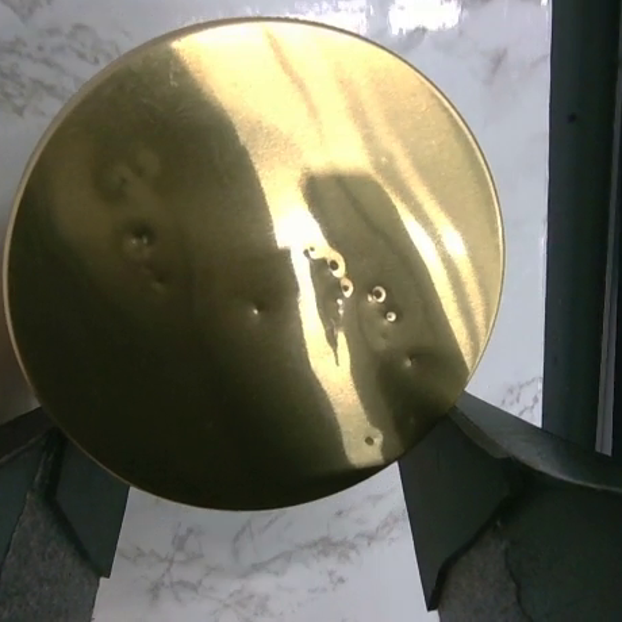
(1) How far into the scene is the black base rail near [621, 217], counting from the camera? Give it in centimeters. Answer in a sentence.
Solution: The black base rail near [621, 217] lies at roughly 17.6 centimeters from the camera.
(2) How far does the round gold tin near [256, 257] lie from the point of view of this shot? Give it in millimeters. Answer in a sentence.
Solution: From the viewpoint of this photo, the round gold tin near [256, 257] is 84 millimeters away.
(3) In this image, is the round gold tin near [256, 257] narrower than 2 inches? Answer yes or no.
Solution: No
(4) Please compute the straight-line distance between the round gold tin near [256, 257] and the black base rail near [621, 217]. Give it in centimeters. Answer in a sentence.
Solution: Taking depth into account, the round gold tin near [256, 257] and the black base rail near [621, 217] are 15.3 centimeters apart.
